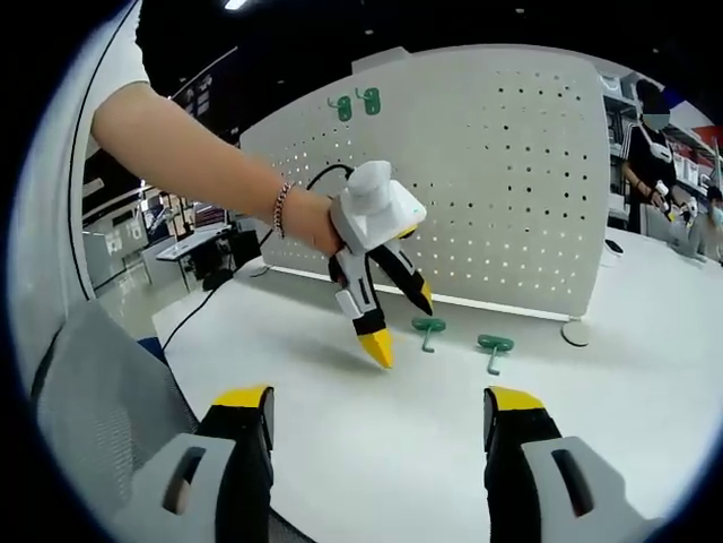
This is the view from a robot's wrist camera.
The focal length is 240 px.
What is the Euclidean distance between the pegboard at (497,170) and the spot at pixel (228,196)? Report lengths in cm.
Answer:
30.7 cm.
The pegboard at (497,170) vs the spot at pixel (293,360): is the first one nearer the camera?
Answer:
Yes.
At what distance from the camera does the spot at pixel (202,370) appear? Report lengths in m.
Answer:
0.265 m.
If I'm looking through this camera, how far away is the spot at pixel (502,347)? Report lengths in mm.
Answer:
245 mm.
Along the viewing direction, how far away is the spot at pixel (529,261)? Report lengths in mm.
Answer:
273 mm.
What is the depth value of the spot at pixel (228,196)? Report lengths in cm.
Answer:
19.9 cm.
